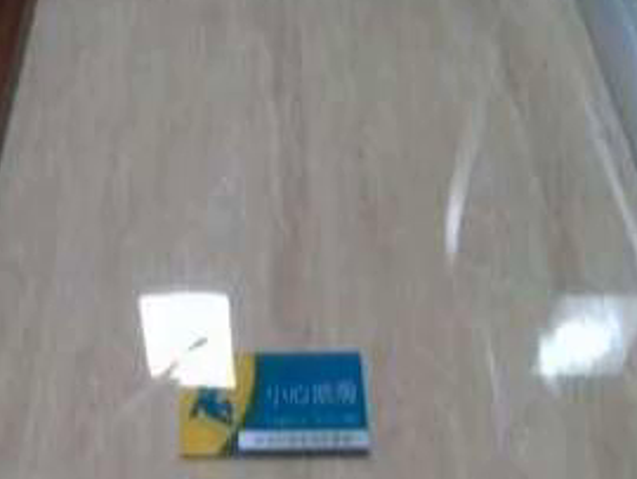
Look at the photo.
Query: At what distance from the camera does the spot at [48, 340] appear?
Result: 50.8 cm, roughly.
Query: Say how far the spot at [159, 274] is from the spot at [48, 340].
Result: It's about 8.7 cm.
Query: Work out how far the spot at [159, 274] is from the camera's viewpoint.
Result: Looks like 54.8 cm.
